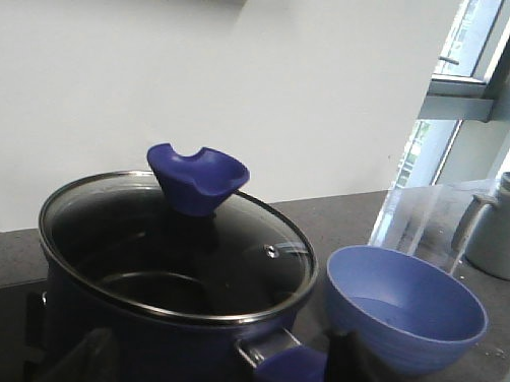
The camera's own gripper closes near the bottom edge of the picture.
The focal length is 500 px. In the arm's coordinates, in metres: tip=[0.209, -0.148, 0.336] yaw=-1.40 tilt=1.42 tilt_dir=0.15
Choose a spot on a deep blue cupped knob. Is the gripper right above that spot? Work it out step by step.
Deep blue cupped knob: pixel (197, 182)
Going straight down, the gripper lands: below the image
Offset right in the image ≈ -0.009 m
Offset up in the image ≈ 0.166 m
Image right, in the arm's axes = (cos(yaw), sin(yaw)) = (cos(-1.40), sin(-1.40)) = (0.170, -0.985)
Image up, in the arm's axes = (-sin(yaw), cos(yaw)) = (0.985, 0.170)
Move = offset right × image right + offset up × image up = -0.009 × (0.170, -0.985) + 0.166 × (0.985, 0.170) = (0.162, 0.037) m
New position = tip + move = (0.209, -0.148) + (0.162, 0.037) = (0.371, -0.111) m
Distance to move = √(0.162² + 0.037²) = 0.166 m
Lined up (within 0.02 m)? 0.166 ≥ 0.02, so no
